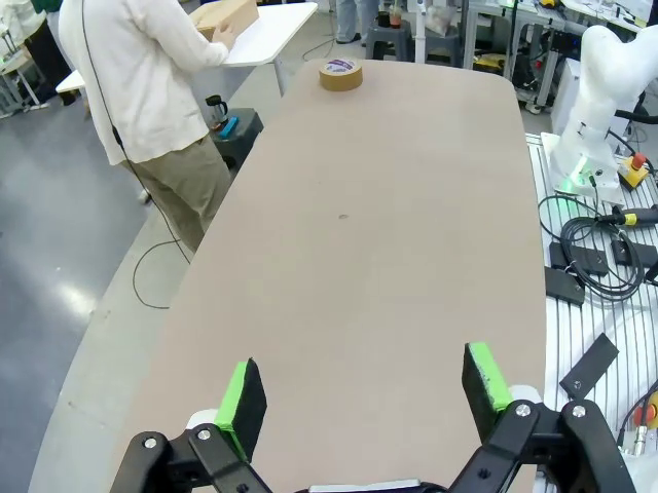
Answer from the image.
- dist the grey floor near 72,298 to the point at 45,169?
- 1.45m
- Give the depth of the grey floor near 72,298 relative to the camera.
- 1.62m
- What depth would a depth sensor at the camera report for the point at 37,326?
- 1.53m
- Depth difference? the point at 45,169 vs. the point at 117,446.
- 1.87m
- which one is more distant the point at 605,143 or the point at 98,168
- the point at 98,168
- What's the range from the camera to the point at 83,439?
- 1.20m
